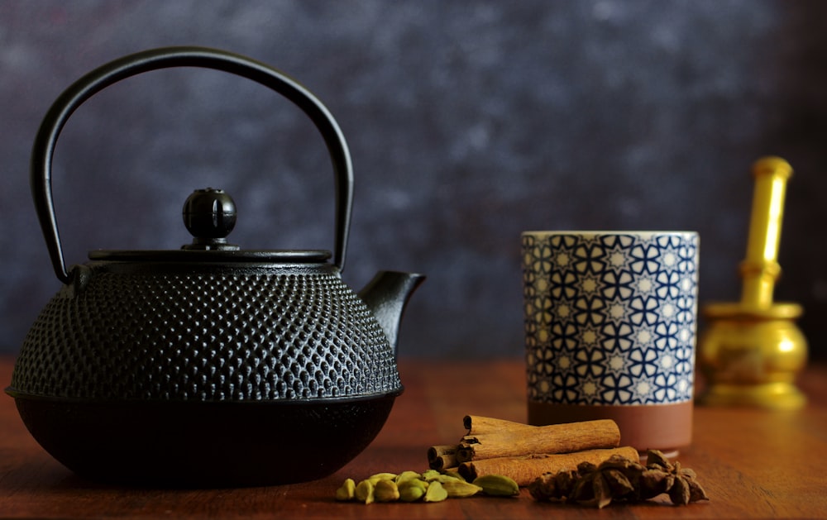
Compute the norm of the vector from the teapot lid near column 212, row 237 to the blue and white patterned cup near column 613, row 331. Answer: Looks like 178 mm.
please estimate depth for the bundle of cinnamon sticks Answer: About 612 mm from the camera.
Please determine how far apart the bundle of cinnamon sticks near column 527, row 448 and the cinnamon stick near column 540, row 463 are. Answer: 14 mm
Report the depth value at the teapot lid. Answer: It's about 590 mm away.
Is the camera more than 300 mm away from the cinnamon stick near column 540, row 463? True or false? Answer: True.
